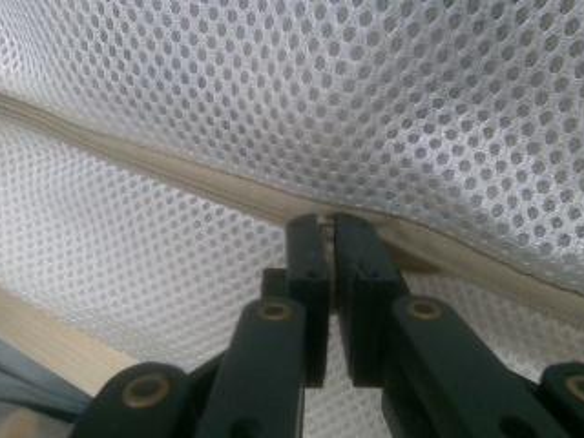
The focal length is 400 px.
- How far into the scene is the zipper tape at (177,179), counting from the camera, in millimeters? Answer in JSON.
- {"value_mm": 135}
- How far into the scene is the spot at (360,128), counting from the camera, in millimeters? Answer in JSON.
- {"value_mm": 108}
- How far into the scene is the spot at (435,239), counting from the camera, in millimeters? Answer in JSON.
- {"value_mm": 95}
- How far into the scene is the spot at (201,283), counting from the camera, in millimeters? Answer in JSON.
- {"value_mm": 135}
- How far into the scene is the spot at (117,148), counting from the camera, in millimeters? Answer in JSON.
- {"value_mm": 150}
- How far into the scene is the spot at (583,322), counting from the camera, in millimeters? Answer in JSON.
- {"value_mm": 93}
